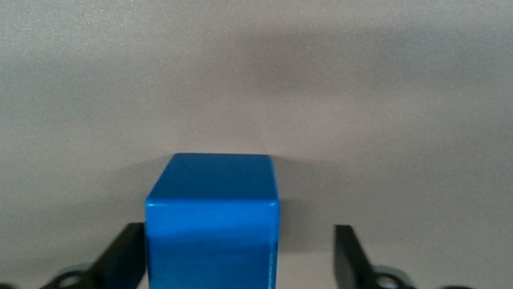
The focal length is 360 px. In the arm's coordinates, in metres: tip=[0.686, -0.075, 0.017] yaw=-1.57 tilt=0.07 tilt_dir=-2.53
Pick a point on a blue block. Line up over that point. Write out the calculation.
Blue block: at (211, 246)
Going straight down, the gripper lands at: (243, 237)
Offset right in the picture ≈ -0.011 m
Offset up in the picture ≈ 0.013 m, after correcting for the viewing angle (in raw pixels, the point is below the landing spot)
Picture right, in the arm's axes = (cos(yaw), sin(yaw)) = (cos(-1.57), sin(-1.57)) = (0.001, -1.000)
Picture up, in the arm's axes = (-sin(yaw), cos(yaw)) = (1.000, 0.001)
Move = offset right * picture right + offset up * picture up = -0.011 * (0.001, -1.000) + 0.013 * (1.000, 0.001) = (0.013, 0.011) m
Target = tip + move = (0.686, -0.075) + (0.013, 0.011) = (0.699, -0.064) m
Length of the move = sqrt(0.013^2 + 0.011^2) = 0.017 m
Lined up already (within 0.02 m)? 0.017 < 0.02, so yes
